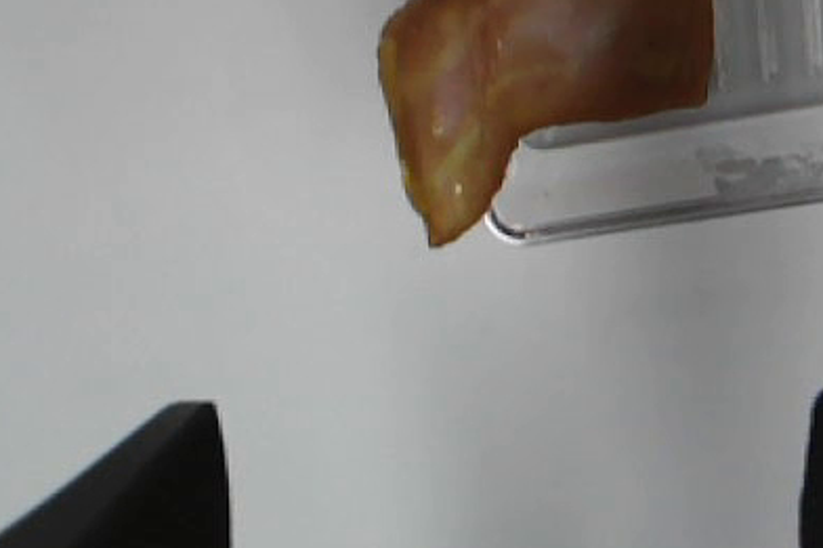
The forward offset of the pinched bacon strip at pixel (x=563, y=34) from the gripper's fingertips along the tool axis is 14.6 centimeters.
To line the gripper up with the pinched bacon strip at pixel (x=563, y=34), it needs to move 1.5 centimeters to the right.
